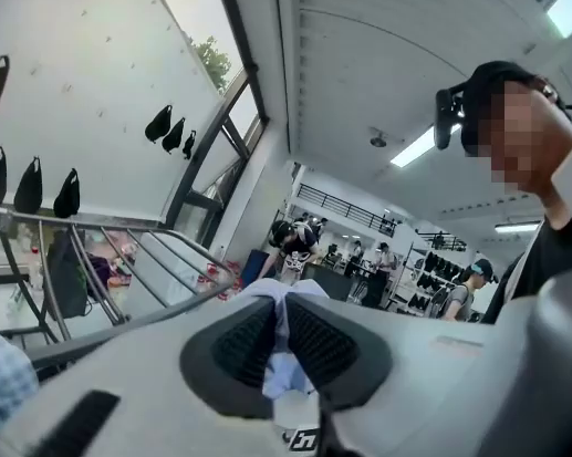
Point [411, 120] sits 1454 mm from the camera.
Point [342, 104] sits 1717 mm from the camera.
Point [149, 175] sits 923 mm from the camera.
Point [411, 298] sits 2696 mm from the camera.
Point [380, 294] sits 3162 mm from the camera.
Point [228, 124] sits 1403 mm from the camera.
